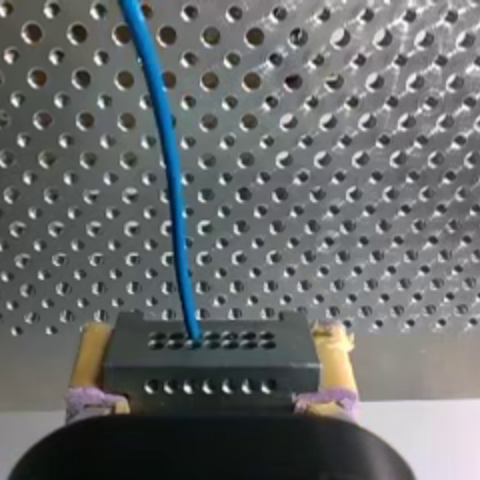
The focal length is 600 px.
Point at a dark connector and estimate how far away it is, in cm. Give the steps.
Position in the image: (201, 363)
Endpoints: (105, 362), (317, 362)
Size in the image = 317 - 105 = 212 px
Real size: about 3.5 cm
Depth = focal length * real size / size in the image = 600 * 3.5 / 212 = 9.9 cm
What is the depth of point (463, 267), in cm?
35.6
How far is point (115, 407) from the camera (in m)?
0.101
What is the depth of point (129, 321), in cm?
10.8
